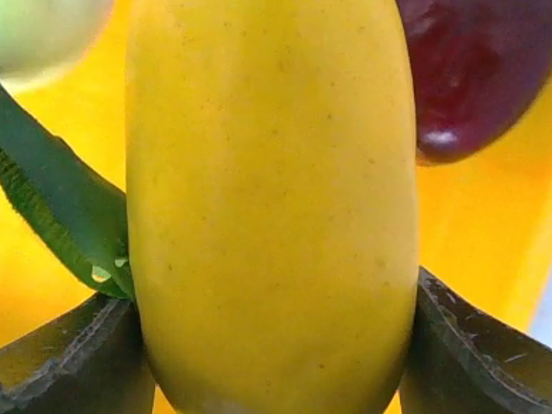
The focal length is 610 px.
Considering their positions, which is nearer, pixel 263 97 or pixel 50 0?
pixel 263 97

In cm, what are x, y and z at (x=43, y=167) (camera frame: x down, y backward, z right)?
(-0.8, -12.2, -4.6)

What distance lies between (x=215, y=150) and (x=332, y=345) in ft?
0.120

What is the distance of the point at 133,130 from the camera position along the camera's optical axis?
0.100m

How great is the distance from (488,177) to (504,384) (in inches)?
6.12

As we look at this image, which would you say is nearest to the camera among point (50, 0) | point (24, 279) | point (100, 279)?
point (100, 279)

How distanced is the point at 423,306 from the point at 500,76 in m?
0.099

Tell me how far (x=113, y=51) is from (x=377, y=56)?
0.519 ft

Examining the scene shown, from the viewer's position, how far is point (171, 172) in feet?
0.310

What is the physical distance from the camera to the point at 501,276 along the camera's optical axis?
0.659 feet

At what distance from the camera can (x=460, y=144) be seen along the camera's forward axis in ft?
0.613

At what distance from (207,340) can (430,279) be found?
0.048 m

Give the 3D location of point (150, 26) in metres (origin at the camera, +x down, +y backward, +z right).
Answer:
(-0.028, -0.094, -0.019)

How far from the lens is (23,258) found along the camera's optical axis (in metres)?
0.237

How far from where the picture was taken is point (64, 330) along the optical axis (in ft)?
0.314

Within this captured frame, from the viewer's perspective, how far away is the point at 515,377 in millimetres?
77

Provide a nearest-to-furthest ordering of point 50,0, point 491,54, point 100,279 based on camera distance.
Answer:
point 100,279 → point 50,0 → point 491,54

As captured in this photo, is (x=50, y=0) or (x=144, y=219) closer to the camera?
(x=144, y=219)

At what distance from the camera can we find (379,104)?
0.095 meters

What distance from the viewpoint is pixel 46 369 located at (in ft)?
0.264

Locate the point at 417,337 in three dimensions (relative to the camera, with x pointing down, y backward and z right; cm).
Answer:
(2.4, -11.3, 2.6)
